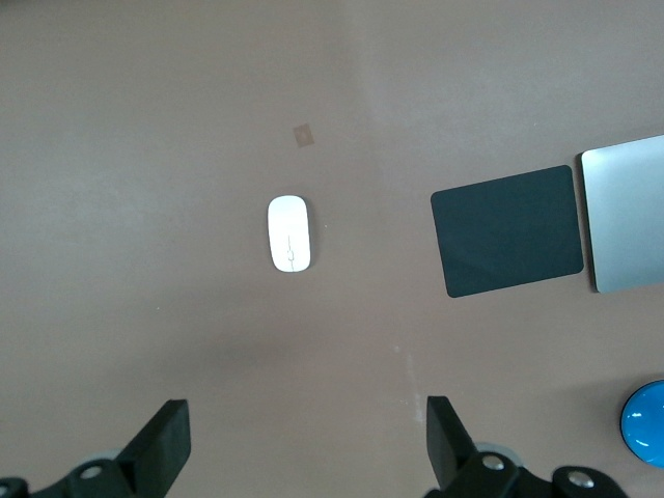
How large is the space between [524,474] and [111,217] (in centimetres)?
64.9

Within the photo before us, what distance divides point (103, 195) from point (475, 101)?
56.9cm

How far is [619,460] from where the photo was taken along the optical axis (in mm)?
642

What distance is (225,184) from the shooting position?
59.9 centimetres

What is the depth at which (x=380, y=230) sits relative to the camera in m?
0.603

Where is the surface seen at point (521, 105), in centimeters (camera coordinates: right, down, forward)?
(26.7, -21.2, 57.2)

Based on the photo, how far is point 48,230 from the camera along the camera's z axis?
614 millimetres

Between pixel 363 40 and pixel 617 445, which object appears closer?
pixel 363 40

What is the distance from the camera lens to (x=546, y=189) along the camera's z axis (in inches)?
23.13

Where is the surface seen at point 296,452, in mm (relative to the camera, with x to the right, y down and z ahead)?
(-64, 326, 655)

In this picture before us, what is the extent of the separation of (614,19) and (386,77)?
0.323 m

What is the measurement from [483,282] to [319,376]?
29.3 cm

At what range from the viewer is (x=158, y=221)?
0.608 metres

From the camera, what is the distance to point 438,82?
57.1 centimetres

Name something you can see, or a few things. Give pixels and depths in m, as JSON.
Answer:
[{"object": "brown tabletop", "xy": [136, 136], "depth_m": 0.591}, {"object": "blue lamp", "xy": [645, 423], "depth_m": 0.609}, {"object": "closed silver laptop", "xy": [625, 213], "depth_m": 0.587}, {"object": "white mouse", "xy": [288, 233], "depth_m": 0.593}]

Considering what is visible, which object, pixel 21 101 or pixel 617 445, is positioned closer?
pixel 21 101

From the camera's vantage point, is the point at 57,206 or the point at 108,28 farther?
the point at 57,206

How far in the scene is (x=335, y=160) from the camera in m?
0.590
